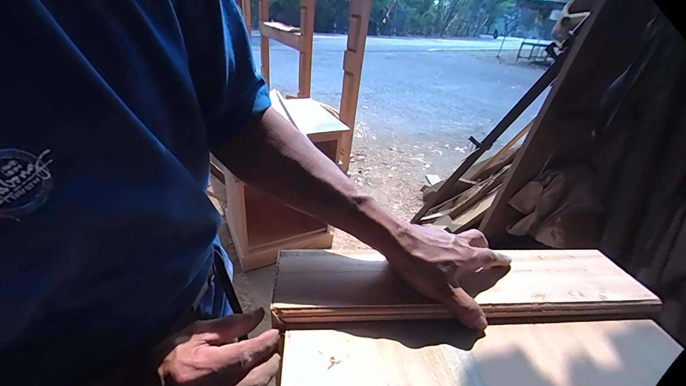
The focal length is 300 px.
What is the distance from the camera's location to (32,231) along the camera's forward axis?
158mm

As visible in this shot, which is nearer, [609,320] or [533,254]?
[609,320]

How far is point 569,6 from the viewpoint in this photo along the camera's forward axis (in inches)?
40.19

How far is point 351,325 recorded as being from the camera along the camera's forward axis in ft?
0.97

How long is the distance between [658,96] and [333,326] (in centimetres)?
99.8

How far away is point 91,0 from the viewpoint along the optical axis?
16.2 cm

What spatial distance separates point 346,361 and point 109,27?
0.960ft

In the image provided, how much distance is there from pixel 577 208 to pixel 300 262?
1259mm

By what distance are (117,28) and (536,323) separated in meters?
0.43

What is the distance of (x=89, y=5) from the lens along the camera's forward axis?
0.16m

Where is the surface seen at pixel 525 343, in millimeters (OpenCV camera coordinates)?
(178, 146, 296)

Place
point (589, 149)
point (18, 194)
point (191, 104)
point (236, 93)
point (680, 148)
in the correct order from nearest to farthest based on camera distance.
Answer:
point (18, 194) → point (191, 104) → point (236, 93) → point (680, 148) → point (589, 149)

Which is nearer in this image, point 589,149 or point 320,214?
point 320,214

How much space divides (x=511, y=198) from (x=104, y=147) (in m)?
1.48

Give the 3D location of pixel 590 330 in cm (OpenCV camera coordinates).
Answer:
(26.0, 14.4, 31.9)

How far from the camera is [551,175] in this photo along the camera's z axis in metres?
1.17

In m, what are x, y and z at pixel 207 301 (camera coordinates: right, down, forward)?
(-0.166, 0.133, 0.374)

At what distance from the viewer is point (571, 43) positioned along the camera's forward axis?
95.6 cm

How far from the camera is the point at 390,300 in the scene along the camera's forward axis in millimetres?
310

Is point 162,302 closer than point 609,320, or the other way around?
point 162,302

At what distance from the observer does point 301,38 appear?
2478 mm

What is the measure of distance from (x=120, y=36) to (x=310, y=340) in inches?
10.65

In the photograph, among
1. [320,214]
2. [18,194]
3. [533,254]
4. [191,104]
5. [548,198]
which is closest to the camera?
[18,194]
